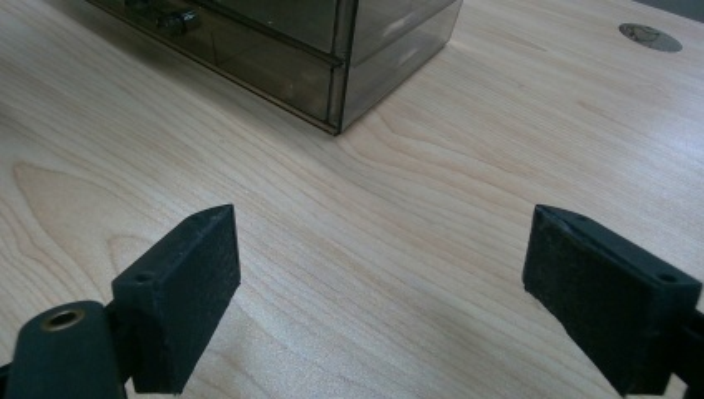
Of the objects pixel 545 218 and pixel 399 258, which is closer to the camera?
pixel 545 218

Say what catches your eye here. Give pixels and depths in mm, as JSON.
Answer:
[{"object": "grommet", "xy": [648, 34], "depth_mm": 305}]

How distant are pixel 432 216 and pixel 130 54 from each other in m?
0.18

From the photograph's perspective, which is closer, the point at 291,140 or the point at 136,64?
the point at 291,140

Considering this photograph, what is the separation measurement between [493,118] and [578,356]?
12.5cm

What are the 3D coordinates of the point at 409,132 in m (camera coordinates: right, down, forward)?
(0.029, -0.033, 0.181)

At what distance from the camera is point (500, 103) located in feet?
0.68

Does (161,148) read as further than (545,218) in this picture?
Yes

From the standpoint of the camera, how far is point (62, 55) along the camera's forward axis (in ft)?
0.61

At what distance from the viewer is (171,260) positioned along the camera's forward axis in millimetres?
66

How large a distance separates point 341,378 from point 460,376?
3.6 cm

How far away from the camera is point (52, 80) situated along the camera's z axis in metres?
0.17

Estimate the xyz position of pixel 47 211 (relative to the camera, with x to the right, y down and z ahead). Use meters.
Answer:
(-0.108, 0.005, 0.128)

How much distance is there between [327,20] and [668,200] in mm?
179

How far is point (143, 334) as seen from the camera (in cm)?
6.1

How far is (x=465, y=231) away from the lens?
14.5 cm

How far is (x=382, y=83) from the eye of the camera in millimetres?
182

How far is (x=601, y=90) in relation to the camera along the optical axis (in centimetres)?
23.3
